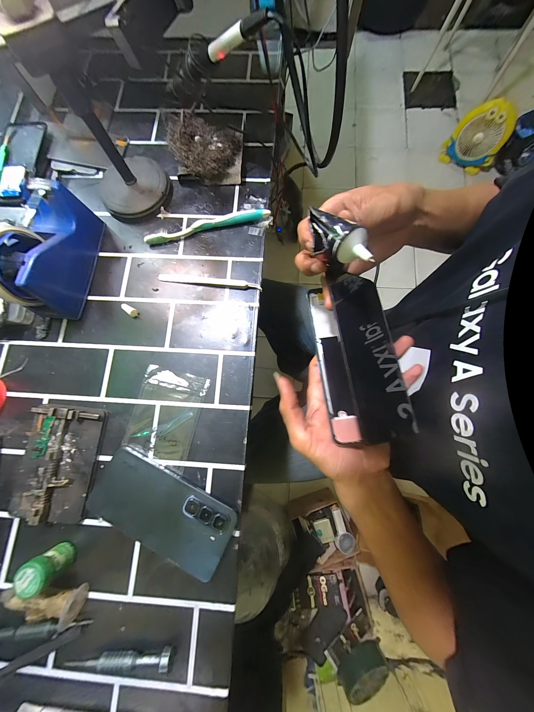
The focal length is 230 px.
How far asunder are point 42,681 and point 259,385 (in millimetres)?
878

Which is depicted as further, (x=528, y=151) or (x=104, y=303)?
(x=528, y=151)

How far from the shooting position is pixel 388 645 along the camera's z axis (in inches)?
30.52

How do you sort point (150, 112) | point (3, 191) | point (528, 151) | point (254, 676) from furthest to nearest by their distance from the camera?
point (528, 151) → point (254, 676) → point (150, 112) → point (3, 191)

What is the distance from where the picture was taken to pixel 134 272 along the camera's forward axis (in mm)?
332

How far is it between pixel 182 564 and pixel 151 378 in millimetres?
212

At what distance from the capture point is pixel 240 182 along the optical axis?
14.03 inches

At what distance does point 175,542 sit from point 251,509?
0.612 meters

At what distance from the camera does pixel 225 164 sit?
35.5 centimetres

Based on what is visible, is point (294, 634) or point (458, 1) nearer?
point (294, 634)

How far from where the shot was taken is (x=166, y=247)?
34.0 cm

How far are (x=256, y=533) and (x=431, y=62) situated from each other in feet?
9.157

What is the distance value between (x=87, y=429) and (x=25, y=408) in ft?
0.318

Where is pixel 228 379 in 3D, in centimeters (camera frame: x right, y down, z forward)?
(-5.1, 3.1, 29.7)

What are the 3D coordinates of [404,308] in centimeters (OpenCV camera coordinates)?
(21.1, -7.2, 34.6)

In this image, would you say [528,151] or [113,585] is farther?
[528,151]

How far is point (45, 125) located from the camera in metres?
0.359

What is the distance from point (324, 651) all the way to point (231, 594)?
0.837 m

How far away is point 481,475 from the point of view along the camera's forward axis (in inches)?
7.67

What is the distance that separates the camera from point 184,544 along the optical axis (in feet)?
0.819

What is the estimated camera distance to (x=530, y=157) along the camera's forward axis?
3.800ft

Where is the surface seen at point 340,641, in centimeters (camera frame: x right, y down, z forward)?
(23.3, 90.0, 71.5)

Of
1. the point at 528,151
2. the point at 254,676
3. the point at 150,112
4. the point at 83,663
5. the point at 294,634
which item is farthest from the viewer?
the point at 528,151
